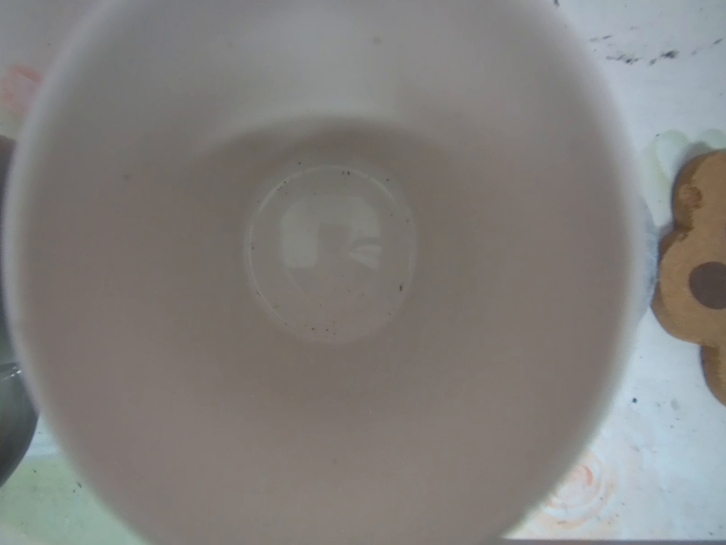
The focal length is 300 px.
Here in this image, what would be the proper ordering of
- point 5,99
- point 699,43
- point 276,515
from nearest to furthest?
point 276,515 → point 5,99 → point 699,43

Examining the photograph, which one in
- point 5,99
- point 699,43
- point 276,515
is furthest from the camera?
point 699,43

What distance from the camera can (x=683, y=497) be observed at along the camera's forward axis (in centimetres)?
17.0

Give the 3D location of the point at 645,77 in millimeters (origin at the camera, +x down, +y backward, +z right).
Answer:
(-86, -155, 133)

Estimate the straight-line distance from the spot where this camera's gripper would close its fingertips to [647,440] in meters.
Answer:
0.166

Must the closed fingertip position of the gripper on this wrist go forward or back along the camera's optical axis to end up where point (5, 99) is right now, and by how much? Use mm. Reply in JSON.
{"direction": "forward", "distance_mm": 34}

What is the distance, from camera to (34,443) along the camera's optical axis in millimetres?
141

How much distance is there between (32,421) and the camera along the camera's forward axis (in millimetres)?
106

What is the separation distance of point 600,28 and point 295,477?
0.213 metres

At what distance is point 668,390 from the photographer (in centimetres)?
16.5

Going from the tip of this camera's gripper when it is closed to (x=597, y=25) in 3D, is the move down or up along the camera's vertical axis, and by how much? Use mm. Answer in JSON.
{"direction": "up", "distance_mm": 157}

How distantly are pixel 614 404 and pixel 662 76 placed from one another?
0.148 metres

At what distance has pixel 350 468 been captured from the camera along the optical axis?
73 millimetres

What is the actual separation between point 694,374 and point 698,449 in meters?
0.035

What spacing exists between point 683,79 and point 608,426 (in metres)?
0.158

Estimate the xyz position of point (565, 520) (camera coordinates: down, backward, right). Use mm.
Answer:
(114, -165, 99)

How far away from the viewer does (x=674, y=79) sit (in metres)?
0.156

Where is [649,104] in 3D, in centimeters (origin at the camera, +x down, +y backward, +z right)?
(-7.5, -15.6, 13.4)

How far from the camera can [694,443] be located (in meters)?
0.168

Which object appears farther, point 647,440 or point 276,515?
point 647,440

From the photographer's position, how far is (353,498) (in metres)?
0.065

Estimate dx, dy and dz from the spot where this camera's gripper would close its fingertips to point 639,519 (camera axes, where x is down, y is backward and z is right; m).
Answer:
(0.066, -0.073, 0.145)

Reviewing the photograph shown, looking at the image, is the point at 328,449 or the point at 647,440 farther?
the point at 647,440

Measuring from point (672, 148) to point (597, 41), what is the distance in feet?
0.195

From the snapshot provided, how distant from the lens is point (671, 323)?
6.24 inches

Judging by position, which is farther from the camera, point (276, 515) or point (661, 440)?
point (661, 440)

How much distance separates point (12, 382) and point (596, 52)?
27.7cm
